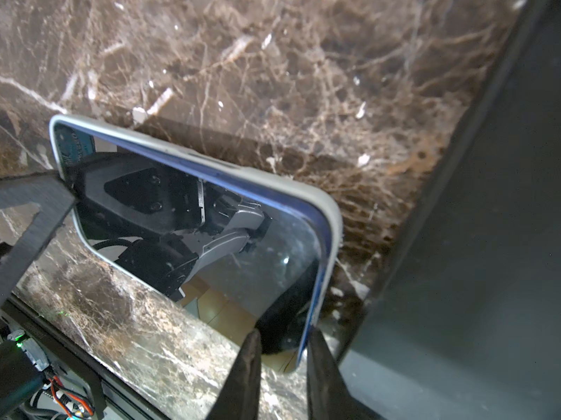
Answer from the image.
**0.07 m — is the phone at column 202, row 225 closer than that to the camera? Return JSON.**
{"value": false}

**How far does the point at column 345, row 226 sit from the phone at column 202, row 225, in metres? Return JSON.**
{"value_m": 0.055}

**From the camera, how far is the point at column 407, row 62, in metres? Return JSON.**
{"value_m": 0.061}

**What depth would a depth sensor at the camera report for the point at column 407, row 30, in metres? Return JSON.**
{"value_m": 0.059}

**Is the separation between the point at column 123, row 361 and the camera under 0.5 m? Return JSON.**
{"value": true}

